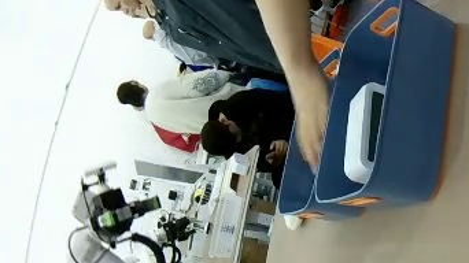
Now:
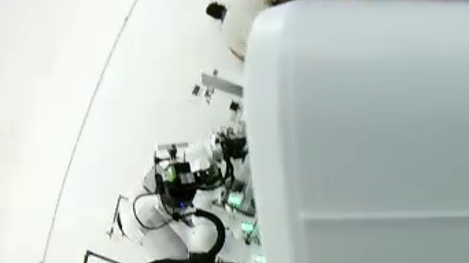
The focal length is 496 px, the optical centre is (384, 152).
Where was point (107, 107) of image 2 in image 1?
[49, 210]
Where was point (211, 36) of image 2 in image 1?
[138, 124]
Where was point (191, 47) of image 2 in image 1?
[121, 140]
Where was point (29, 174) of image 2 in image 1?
out of view
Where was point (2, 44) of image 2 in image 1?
out of view
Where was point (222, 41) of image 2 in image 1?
[148, 126]
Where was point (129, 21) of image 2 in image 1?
[58, 121]
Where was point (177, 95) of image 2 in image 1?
hidden
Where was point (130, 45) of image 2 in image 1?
[63, 146]
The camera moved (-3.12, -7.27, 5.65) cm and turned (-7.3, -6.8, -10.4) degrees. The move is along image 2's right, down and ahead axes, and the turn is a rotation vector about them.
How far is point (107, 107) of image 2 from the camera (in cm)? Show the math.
Match in image 1: (49, 210)
Lens distortion: too large to triangulate
Depth by eye ≈ 376.4 cm
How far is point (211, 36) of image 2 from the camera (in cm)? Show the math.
Match in image 1: (138, 124)
Lens distortion: too large to triangulate
Depth by eye ≈ 412.8 cm
